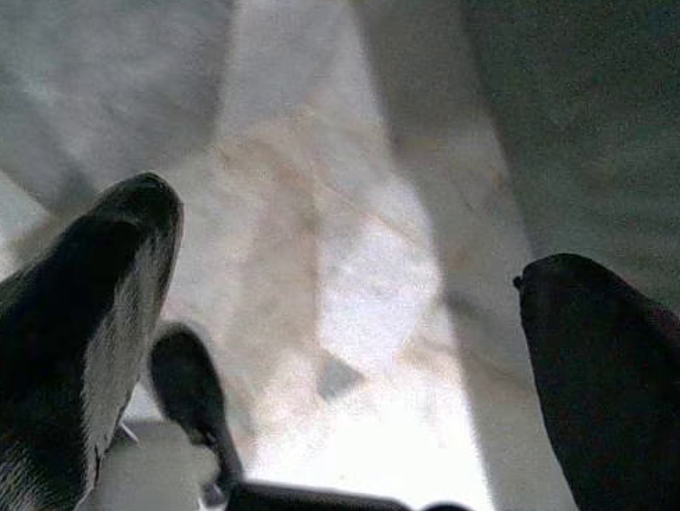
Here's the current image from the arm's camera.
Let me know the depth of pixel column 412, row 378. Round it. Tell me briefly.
The camera is separated from pixel column 412, row 378 by 69 cm.

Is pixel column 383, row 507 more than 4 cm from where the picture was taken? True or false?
True

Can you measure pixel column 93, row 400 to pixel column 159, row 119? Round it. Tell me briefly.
Pixel column 93, row 400 and pixel column 159, row 119 sit about 61 cm from each other.

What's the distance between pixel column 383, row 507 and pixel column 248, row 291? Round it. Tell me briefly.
Straight-line distance, pixel column 383, row 507 to pixel column 248, row 291: 59 cm.

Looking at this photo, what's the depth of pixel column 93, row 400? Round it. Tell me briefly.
Pixel column 93, row 400 appears at a camera distance of 7 cm.

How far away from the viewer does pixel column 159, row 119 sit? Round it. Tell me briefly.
Measured from the camera, pixel column 159, row 119 is 62 cm away.

